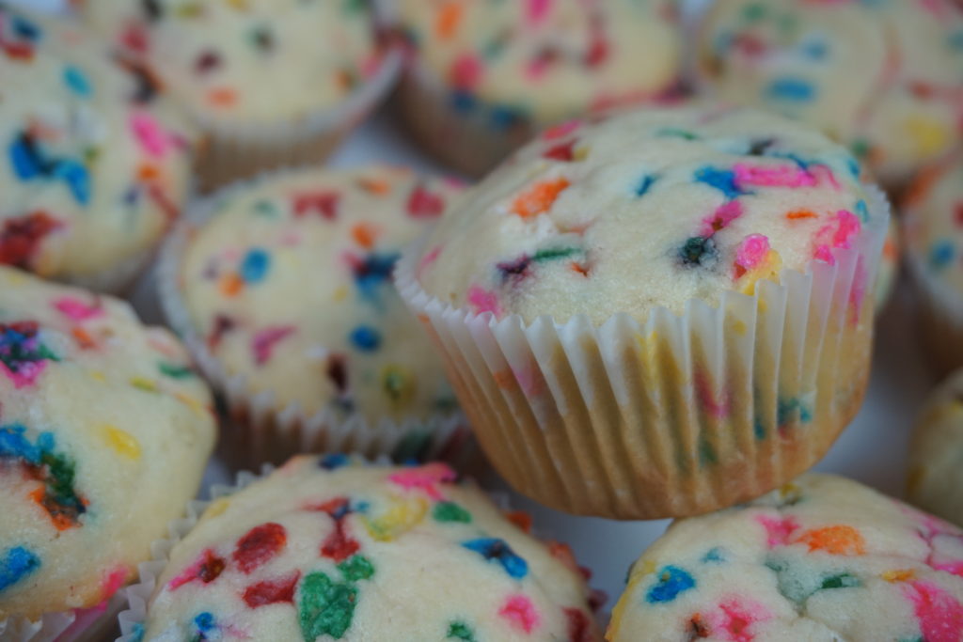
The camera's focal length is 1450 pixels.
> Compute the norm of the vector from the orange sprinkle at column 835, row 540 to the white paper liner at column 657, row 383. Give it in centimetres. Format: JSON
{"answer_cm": 3}
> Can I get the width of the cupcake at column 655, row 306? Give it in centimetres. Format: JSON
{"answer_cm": 7}
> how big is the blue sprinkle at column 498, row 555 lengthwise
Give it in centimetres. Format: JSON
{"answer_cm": 1}
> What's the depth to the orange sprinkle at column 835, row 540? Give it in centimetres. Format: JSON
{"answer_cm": 20}
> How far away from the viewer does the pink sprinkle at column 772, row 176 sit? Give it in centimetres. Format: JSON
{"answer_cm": 21}
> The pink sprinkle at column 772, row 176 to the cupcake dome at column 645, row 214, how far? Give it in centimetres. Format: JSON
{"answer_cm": 2}
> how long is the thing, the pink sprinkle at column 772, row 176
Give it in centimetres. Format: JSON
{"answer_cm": 1}
